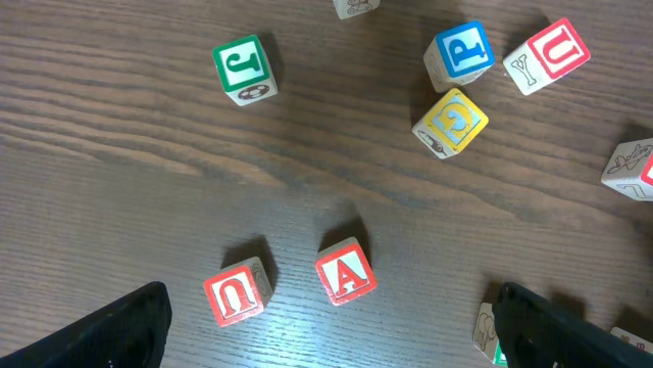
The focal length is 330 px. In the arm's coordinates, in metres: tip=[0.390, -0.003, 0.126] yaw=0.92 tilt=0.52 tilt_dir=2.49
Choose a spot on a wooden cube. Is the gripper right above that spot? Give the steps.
Wooden cube: pixel (239, 289)
Spot straight below the gripper: (327, 250)
Gap right in the image ≈ -0.054 m
Gap up in the image ≈ -0.023 m
Image right, in the arm's axes = (cos(yaw), sin(yaw)) = (cos(0.92), sin(0.92)) = (0.606, 0.796)
Image up, in the arm's axes = (-sin(yaw), cos(yaw)) = (-0.796, 0.606)
Move = gap right × image right + gap up × image up = -0.054 × (0.606, 0.796) + (-0.023) × (-0.796, 0.606) = (-0.014, -0.057) m
Goal = tip + move = (0.390, -0.003) + (-0.014, -0.057) = (0.376, -0.060) m
Distance to move = √((-0.014)² + (-0.057)²) = 0.059 m
Lined up (within 0.02 m)? 0.059 ≥ 0.02, so no
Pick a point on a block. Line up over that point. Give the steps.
Block: pixel (554, 51)
Spot straight below the gripper: (327, 250)
Gap right in the image ≈ 0.137 m
Gap up in the image ≈ 0.123 m
Image right, in the arm's axes = (cos(yaw), sin(yaw)) = (cos(0.92), sin(0.92)) = (0.606, 0.796)
Image up, in the arm's axes = (-sin(yaw), cos(yaw)) = (-0.796, 0.606)
Move = gap right × image right + gap up × image up = 0.137 × (0.606, 0.796) + 0.123 × (-0.796, 0.606) = (-0.015, 0.184) m
Goal = tip + move = (0.390, -0.003) + (-0.015, 0.184) = (0.375, 0.181) m
Distance to move = √((-0.015)² + 0.184²) = 0.185 m
Already lined up (within 0.02 m)? 0.185 ≥ 0.02, so no
